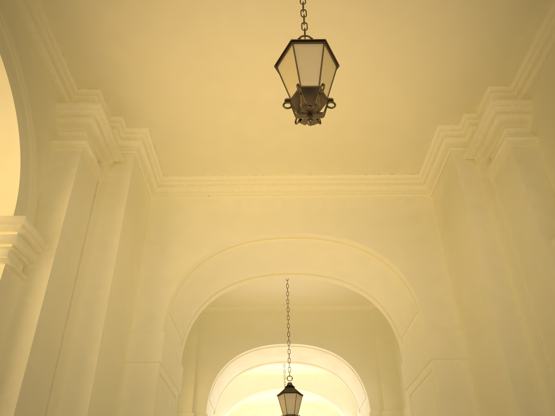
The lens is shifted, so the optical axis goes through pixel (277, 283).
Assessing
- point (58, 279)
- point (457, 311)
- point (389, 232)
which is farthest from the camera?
point (389, 232)

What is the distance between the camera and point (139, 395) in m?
6.02

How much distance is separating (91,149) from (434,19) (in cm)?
427

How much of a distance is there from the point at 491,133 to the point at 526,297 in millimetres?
2176

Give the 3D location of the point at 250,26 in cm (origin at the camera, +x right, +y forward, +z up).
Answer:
(-31, 538, 292)

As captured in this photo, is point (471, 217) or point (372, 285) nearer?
point (471, 217)

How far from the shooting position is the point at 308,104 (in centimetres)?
352

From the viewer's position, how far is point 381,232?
23.8ft

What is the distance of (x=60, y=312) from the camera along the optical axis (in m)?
5.07

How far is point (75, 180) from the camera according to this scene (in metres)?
5.49

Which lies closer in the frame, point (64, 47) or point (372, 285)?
point (64, 47)

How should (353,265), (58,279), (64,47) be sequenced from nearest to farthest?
(58,279)
(64,47)
(353,265)

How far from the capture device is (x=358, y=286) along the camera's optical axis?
8155mm

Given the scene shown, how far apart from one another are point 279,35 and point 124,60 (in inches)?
74.8

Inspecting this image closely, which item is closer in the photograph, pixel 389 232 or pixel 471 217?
pixel 471 217

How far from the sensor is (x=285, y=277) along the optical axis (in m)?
8.44

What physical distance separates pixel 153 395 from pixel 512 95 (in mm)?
5999

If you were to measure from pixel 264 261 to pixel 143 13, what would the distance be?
3.95 meters

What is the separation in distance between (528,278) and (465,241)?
3.59 ft

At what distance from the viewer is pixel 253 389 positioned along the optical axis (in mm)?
15962

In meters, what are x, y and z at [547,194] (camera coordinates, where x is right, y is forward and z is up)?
(3.04, 5.35, 1.01)

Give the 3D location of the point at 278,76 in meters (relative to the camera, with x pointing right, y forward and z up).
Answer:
(0.01, 5.95, 2.60)

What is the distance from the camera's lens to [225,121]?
21.5ft
